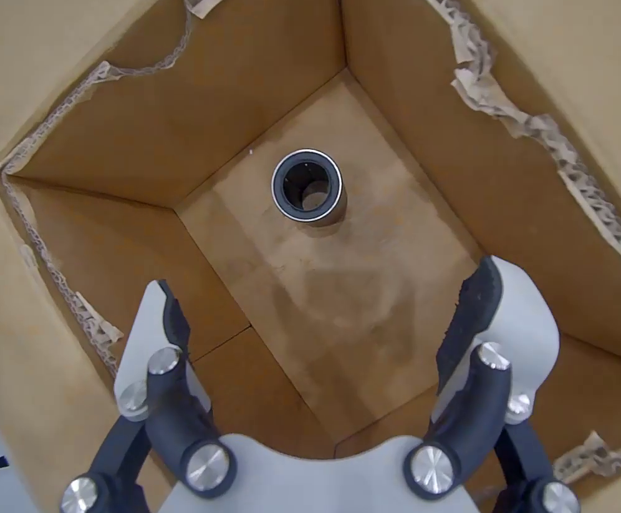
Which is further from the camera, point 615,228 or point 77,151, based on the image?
point 77,151

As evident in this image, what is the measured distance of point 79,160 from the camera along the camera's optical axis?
184 millimetres

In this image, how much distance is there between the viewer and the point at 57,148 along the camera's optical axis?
16.7 centimetres

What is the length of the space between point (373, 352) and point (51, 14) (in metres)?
0.305

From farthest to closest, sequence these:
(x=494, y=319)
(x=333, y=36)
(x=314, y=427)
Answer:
(x=314, y=427) > (x=333, y=36) > (x=494, y=319)

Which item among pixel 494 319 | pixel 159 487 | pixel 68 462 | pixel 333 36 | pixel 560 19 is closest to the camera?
pixel 494 319

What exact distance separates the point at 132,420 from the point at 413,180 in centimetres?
25.5

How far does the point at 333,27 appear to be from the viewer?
21.3 cm

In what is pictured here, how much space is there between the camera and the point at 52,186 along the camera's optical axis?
7.34 inches

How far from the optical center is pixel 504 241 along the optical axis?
0.202m

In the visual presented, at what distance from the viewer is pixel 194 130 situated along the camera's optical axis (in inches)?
8.91

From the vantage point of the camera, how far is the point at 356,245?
0.272 m

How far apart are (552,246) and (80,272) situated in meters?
0.260

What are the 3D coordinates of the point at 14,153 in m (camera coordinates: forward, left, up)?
(0.158, 0.158, 0.055)

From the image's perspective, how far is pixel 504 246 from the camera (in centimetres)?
20.7

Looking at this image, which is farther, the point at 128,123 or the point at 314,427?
the point at 314,427

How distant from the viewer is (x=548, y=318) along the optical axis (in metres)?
0.074

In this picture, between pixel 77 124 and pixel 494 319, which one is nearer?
pixel 494 319

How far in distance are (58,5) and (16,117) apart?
0.194ft

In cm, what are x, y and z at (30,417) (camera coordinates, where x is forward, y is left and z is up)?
(16.1, 15.7, -9.0)

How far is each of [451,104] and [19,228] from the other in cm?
23.8

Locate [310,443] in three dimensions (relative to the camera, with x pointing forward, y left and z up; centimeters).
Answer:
(24.5, 0.1, -15.9)

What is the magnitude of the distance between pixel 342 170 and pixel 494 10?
174mm
